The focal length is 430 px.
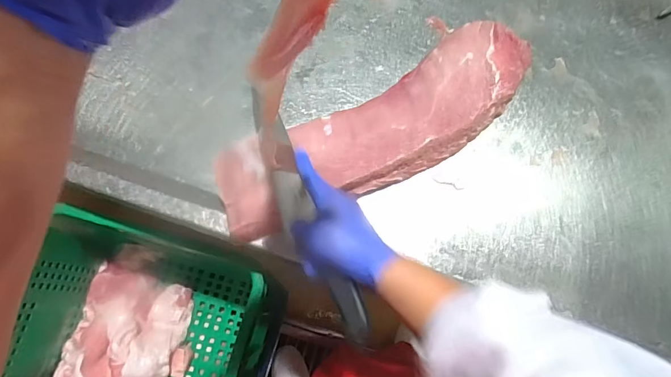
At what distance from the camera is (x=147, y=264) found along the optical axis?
855 mm

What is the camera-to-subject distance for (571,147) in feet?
2.009

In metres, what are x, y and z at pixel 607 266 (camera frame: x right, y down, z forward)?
(0.360, 0.103, 0.563)

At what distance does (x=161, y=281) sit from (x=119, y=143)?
0.361m

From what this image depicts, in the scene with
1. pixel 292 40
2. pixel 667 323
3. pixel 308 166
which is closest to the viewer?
pixel 292 40

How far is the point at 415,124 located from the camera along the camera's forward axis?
1.809 feet

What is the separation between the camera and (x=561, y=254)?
22.31 inches

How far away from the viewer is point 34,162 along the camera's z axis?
12.9 cm

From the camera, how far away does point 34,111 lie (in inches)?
4.74

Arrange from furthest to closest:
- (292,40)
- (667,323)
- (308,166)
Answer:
(667,323), (308,166), (292,40)

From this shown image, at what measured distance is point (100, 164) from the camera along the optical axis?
56.8 cm

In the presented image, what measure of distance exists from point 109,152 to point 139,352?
0.389 metres

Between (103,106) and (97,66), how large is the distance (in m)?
0.060

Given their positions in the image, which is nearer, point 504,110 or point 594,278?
point 594,278

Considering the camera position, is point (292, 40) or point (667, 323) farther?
point (667, 323)

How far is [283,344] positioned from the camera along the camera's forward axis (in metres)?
1.306

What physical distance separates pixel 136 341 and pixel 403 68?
0.666 meters

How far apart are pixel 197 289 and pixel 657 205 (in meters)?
0.791

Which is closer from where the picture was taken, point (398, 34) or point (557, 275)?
point (557, 275)

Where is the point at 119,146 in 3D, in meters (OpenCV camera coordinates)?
(-0.298, -0.058, 0.587)

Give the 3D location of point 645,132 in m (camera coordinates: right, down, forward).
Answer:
(0.454, -0.082, 0.622)

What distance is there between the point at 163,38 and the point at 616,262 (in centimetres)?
72.0

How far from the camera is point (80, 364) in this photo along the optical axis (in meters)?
0.735
